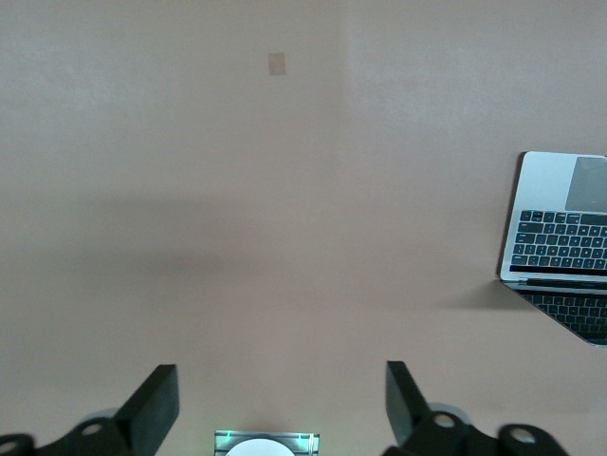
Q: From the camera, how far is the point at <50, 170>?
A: I'd estimate 55.4 cm.
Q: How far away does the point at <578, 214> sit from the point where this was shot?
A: Maybe 57.9 cm.
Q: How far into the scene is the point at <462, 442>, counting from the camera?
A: It's about 9.7 cm away.
